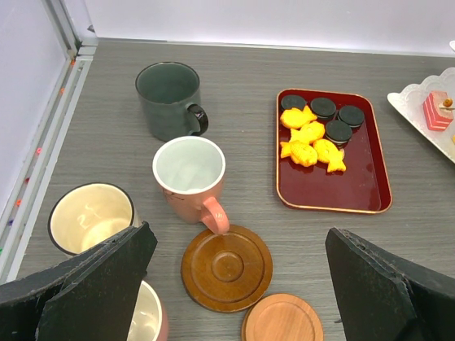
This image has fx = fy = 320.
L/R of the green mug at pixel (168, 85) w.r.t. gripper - left
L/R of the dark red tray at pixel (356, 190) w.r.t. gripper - right
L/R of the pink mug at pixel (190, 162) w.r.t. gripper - left
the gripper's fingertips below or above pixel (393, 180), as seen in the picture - below
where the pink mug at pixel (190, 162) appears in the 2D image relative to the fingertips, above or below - above
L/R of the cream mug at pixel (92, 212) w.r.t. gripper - left
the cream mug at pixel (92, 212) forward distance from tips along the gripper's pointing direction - 14.8 cm
